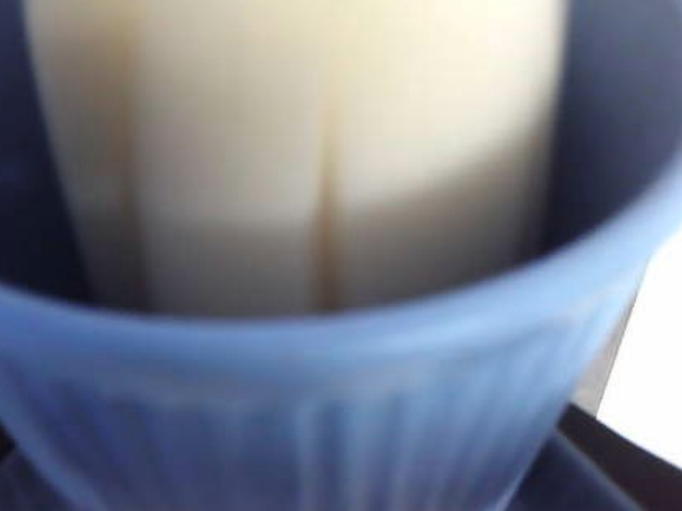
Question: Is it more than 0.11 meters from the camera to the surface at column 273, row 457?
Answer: No

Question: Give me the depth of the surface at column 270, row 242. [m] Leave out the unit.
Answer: 0.104

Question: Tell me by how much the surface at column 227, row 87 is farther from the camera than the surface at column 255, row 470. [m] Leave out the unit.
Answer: 0.038

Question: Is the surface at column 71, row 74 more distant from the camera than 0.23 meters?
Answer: No

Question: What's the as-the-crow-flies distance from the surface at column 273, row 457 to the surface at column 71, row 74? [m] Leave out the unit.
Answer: 0.063

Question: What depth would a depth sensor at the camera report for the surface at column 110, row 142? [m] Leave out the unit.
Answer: 0.104

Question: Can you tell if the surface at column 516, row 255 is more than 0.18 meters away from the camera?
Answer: No

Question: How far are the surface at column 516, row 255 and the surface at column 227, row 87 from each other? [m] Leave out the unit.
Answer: 0.048

